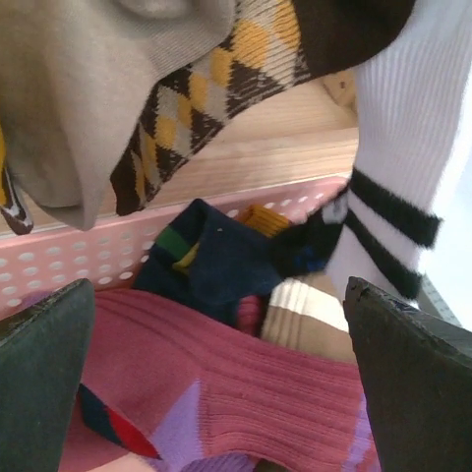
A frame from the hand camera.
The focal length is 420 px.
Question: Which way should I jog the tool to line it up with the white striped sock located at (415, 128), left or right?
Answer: right

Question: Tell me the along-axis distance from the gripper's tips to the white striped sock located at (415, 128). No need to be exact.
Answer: ~24 mm

